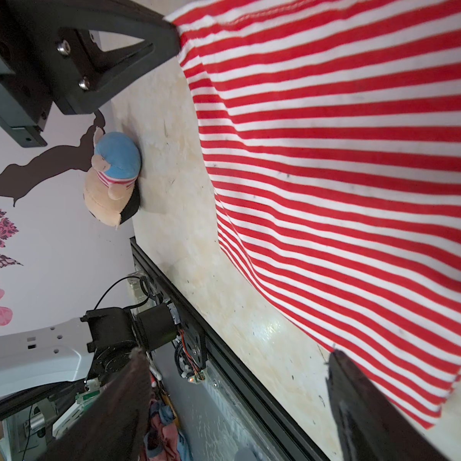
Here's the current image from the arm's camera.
Q1. If the camera pans left, does the plush toy leave the frame later or earlier than whatever is at the centre right now?
A1. Later

Q2. Gripper's leading side when heading for the plush toy, camera view: right or left?
A2. Left

Q3. Compared with panning right, does panning the camera left carry more or less chance of the striped cloth seen at (403, 125) blocking the middle of the view?
A3. Less

Q4. If this photo were printed as a transparency, would the striped cloth seen at (403, 125) appear on the left or right when viewed face-up?
A4. Right

